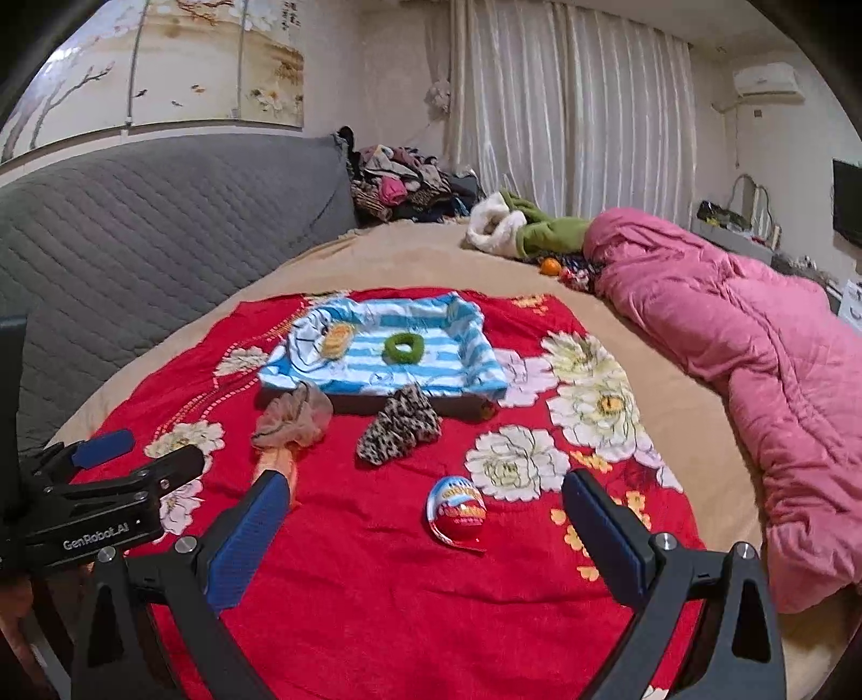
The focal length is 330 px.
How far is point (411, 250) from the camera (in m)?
1.16
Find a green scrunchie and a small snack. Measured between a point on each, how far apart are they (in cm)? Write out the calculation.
Green scrunchie: pixel (399, 356), depth: about 50.0 cm
Small snack: pixel (456, 511), depth: about 25.4 cm
Difference across the image: about 15.6 cm
Depth difference = 50.0 - 25.4 = 24.6 cm
Straight-line distance = sqrt(difference across the image^2 + depth difference^2) = sqrt(15.6^2 + 24.6^2) = 29.1 cm
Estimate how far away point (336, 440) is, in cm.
37.9
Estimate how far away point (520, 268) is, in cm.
97.3
